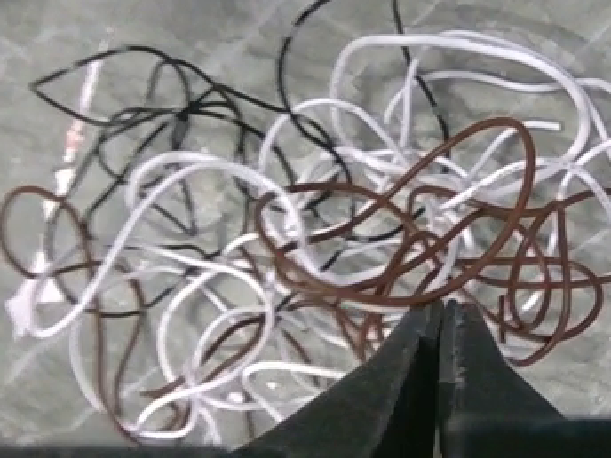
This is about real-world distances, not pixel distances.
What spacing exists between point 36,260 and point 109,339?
0.04 meters

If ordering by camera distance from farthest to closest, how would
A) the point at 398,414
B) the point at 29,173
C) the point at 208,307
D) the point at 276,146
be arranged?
1. the point at 29,173
2. the point at 208,307
3. the point at 276,146
4. the point at 398,414

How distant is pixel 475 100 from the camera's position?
196mm

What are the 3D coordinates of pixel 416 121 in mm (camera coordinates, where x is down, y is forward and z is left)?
(-29, 205, -30)

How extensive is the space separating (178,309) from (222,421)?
1.57 inches

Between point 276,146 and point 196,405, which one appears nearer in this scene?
point 276,146

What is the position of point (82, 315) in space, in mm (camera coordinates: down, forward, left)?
(29, 282, 73)

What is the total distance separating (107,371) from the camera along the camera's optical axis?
0.930 feet

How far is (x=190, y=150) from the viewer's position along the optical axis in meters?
0.24

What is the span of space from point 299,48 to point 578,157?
82 mm

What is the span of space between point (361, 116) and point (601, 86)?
65 mm

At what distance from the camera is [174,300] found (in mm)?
257

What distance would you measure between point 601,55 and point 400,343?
10.2cm

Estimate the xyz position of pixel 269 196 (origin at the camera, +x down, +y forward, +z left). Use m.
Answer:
(-0.010, 0.231, 0.009)

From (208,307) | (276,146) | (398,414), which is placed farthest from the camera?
(208,307)

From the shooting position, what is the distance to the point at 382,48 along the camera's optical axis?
0.672ft

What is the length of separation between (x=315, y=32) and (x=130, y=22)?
0.06 m

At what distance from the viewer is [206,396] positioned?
265mm

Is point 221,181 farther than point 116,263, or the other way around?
point 116,263

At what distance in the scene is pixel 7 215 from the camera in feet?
0.94

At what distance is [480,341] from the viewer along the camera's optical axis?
11.6 centimetres

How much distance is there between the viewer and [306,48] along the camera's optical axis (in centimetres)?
21.6
